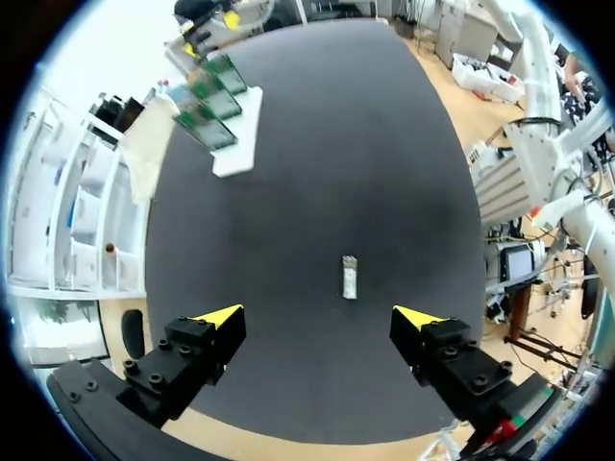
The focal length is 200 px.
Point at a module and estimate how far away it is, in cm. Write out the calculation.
Location: (350, 276)
Endpoints: (349, 255), (349, 299)
Size in pixels = 299 − 255 = 44 px
Real size ≈ 5.8 cm
Distance from the camera = focal length × real size / size in pixels = 200 × 5.8 / 44 = 26.4 cm
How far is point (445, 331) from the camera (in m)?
0.068
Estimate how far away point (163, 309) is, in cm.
31.3
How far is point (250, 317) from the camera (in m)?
0.278
